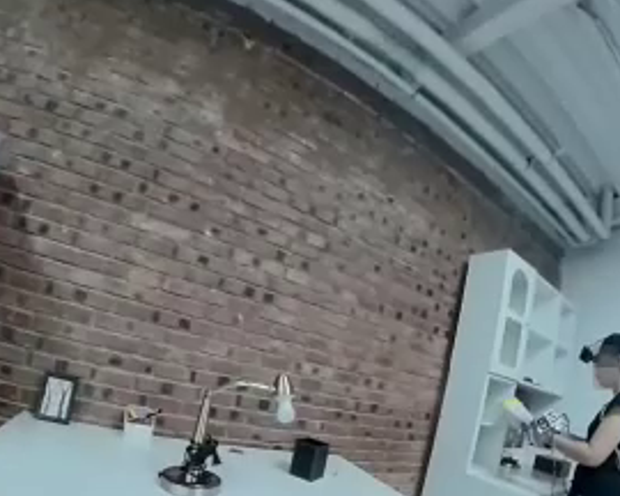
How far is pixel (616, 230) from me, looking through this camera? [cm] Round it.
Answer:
Along the camera's viewing axis, pixel (616, 230) is 221 cm out.
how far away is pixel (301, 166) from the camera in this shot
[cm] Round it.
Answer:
From the lens, pixel (301, 166) is about 154 cm away.
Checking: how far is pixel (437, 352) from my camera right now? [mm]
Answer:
The depth of pixel (437, 352) is 1696 mm.
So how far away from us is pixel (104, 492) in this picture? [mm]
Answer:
Measured from the camera, pixel (104, 492) is 574 mm away.
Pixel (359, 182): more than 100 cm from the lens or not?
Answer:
yes
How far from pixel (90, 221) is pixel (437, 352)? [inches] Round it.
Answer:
distance from pixel (437, 352) to pixel (90, 221) is roughly 65 in
